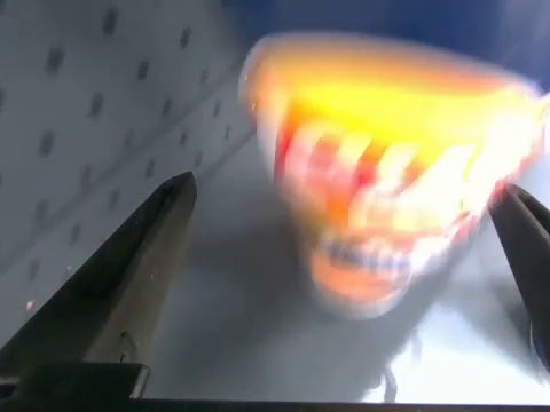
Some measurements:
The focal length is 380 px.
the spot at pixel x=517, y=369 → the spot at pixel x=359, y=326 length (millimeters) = 83
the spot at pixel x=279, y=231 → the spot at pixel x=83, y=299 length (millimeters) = 155
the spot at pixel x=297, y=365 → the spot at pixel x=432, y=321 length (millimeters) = 76
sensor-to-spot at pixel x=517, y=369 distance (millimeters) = 181
